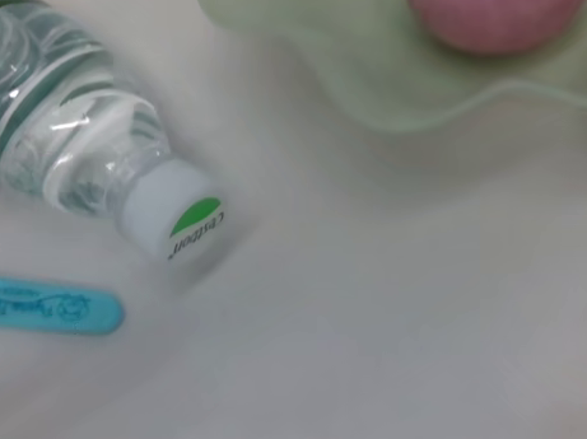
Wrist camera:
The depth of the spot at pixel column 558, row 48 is 11.2 inches.
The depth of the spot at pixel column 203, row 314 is 10.5 inches.
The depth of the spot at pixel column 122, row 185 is 9.6 inches.
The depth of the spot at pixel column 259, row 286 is 10.6 inches.
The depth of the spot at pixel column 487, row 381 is 9.4 inches.
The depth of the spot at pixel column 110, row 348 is 10.6 inches.
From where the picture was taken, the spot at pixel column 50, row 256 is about 11.4 inches away.
